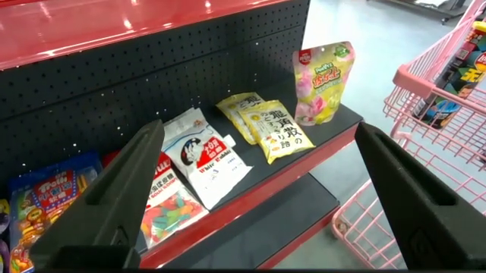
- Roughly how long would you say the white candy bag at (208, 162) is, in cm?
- About 20.9 centimetres, I think.
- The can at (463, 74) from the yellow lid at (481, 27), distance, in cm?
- I'd say 7.8 centimetres.
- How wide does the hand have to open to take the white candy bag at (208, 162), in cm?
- Around 11.9 centimetres across.
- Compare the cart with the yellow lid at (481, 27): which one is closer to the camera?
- The nearer one is the yellow lid.
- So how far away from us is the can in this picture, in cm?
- It's roughly 44.6 centimetres from the lens.
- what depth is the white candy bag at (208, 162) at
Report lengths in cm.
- That's 52.4 centimetres.
